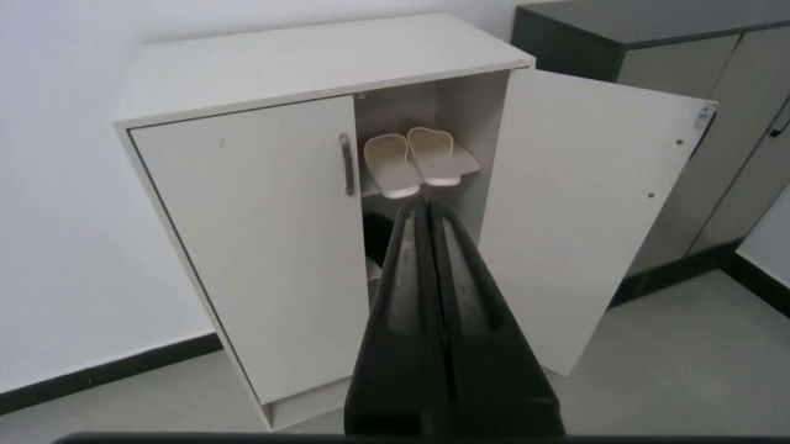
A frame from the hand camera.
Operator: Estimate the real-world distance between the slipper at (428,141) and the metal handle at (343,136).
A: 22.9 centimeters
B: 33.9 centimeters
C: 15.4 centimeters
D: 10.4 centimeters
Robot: A
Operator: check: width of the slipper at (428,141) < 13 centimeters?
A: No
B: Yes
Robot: B
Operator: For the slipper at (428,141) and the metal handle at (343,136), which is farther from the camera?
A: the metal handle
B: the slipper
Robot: B
